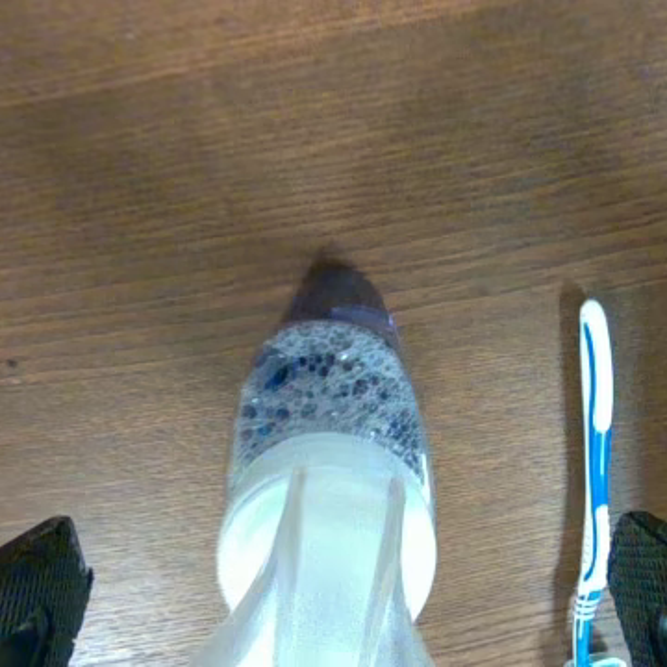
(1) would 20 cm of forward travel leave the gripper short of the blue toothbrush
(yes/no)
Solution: No
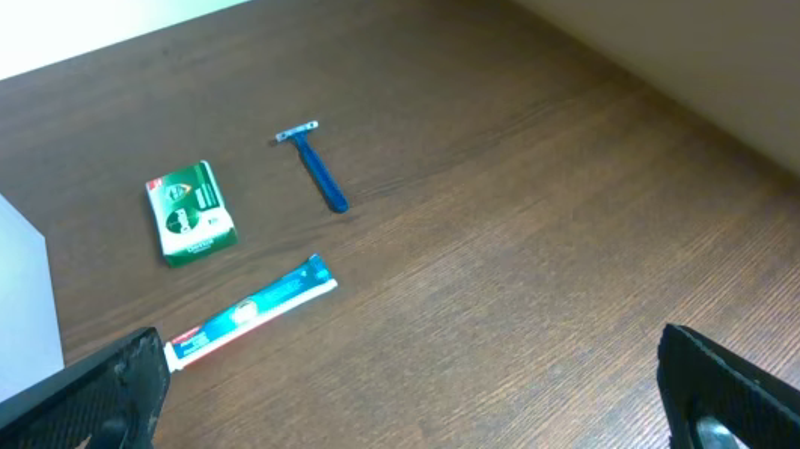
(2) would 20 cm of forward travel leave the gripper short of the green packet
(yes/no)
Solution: Yes
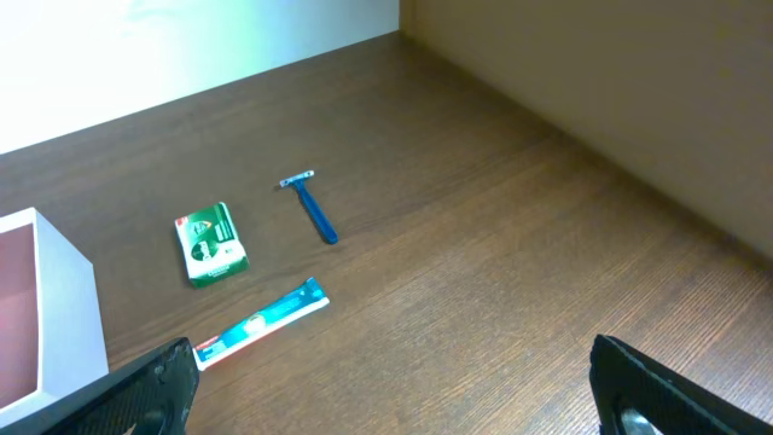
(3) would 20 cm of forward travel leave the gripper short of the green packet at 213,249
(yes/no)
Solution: Yes
